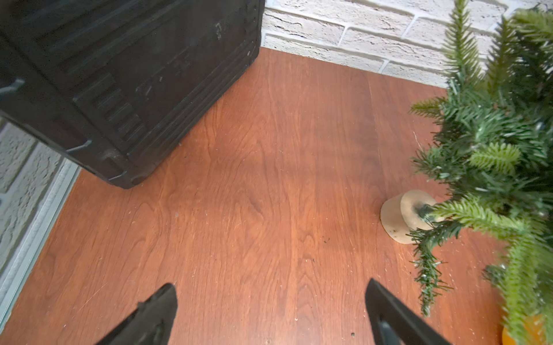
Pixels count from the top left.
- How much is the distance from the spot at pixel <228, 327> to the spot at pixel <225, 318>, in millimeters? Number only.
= 11
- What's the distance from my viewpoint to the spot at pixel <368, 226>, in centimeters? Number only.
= 32.5
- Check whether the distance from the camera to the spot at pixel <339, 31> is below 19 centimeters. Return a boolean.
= False
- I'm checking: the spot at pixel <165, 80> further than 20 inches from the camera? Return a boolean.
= False
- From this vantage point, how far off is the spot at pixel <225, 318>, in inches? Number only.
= 9.9
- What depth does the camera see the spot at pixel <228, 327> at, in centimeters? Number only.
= 24.8
